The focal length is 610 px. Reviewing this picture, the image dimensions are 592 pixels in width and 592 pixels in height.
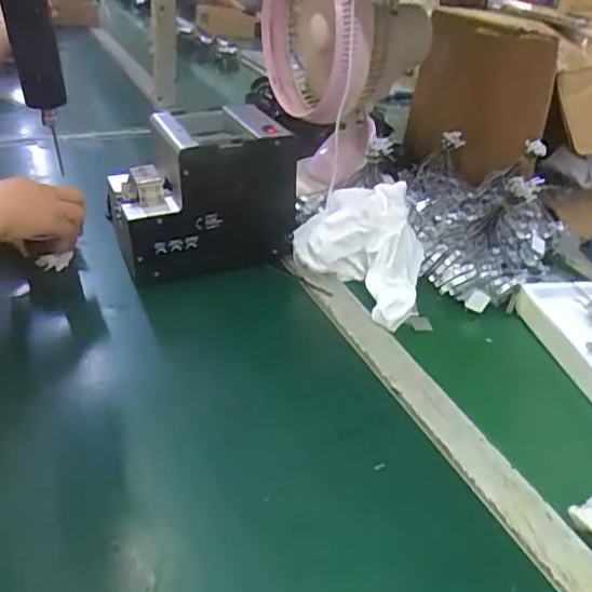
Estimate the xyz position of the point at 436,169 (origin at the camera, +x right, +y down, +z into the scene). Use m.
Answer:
(0.212, -0.190, 0.912)

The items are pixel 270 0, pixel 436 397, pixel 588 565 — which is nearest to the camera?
pixel 588 565

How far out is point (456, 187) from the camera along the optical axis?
2.999 feet

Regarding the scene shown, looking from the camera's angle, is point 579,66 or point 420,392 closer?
point 420,392

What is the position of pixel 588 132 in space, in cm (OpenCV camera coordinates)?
(41.5, -23.2, 86.3)

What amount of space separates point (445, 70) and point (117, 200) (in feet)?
2.157

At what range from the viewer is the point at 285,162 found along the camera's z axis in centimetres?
63.0

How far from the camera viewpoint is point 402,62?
0.796m

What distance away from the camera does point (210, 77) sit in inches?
66.60

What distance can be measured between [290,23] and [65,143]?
16.65 inches

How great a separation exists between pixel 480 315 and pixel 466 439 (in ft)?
0.682

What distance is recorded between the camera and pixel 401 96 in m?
1.575

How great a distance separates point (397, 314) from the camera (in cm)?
59.2

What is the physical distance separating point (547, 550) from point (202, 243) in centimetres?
42.5

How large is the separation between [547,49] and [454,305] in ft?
1.298

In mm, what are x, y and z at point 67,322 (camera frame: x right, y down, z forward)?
(-231, 27, 614)

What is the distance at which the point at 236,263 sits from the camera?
668 millimetres

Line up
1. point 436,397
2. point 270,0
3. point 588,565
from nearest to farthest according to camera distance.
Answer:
point 588,565
point 436,397
point 270,0

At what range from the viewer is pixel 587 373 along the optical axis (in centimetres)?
54.9

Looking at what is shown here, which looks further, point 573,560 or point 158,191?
point 158,191

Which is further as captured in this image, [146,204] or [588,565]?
[146,204]

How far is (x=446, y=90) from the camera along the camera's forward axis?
1.043 metres

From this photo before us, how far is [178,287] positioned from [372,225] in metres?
0.214
